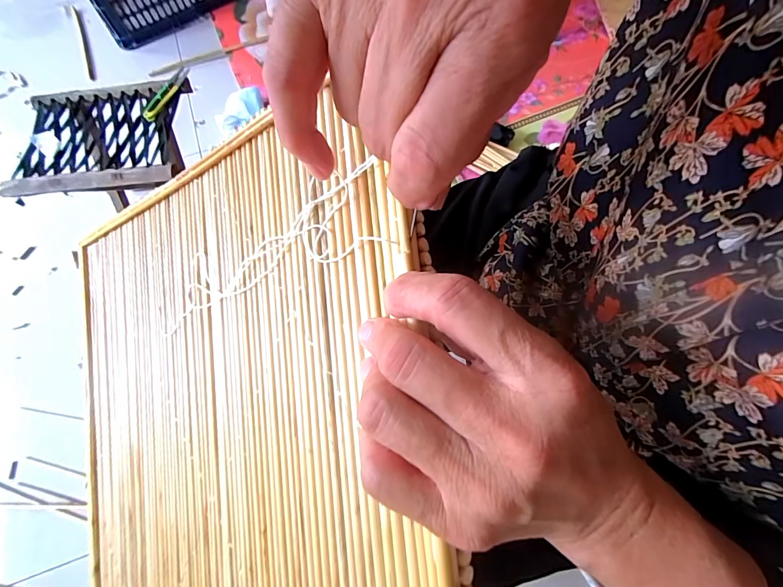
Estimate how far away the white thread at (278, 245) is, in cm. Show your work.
Edge pixels: (162, 334), (398, 241)
Physical size: about 16.7 cm
Size in the image = sqrt((398 - 162)^2 + (334 - 241)^2) = 254 px
Focal length: about 370 px
Depth = focal length * physical size / size in the image = 370 * 16.7 / 254 = 24.3 cm
